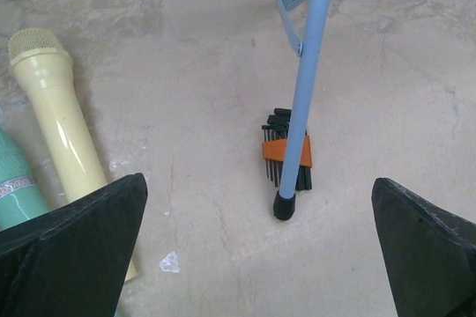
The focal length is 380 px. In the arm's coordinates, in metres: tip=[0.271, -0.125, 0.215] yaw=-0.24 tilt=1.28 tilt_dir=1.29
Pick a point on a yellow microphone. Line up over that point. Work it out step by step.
Yellow microphone: at (40, 57)
Going straight down, the gripper lands at: (234, 246)
Error right in the image ≈ -0.175 m
Error up in the image ≈ 0.143 m
Image right, in the arm's axes = (cos(yaw), sin(yaw)) = (cos(-0.24), sin(-0.24)) = (0.971, -0.238)
Image up, in the arm's axes = (-sin(yaw), cos(yaw)) = (0.238, 0.971)
Move = error right × image right + error up × image up = -0.175 × (0.971, -0.238) + 0.143 × (0.238, 0.971) = (-0.136, 0.181) m
Target = tip + move = (0.271, -0.125) + (-0.136, 0.181) = (0.135, 0.056) m
Distance to move = √((-0.136)² + 0.181²) = 0.226 m
Lined up already (within 0.02 m)? 0.226 ≥ 0.02, so no
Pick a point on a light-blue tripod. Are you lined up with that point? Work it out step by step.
Light-blue tripod: at (307, 46)
Going straight down, the gripper lands at: (234, 246)
Error right in the image ≈ 0.038 m
Error up in the image ≈ 0.117 m
Image right, in the arm's axes = (cos(yaw), sin(yaw)) = (cos(-0.24), sin(-0.24)) = (0.971, -0.238)
Image up, in the arm's axes = (-sin(yaw), cos(yaw)) = (0.238, 0.971)
Move = error right × image right + error up × image up = 0.038 × (0.971, -0.238) + 0.117 × (0.238, 0.971) = (0.065, 0.105) m
Target = tip + move = (0.271, -0.125) + (0.065, 0.105) = (0.336, -0.020) m
Distance to move = √(0.065² + 0.105²) = 0.123 m
Lined up (within 0.02 m)? 0.123 ≥ 0.02, so no
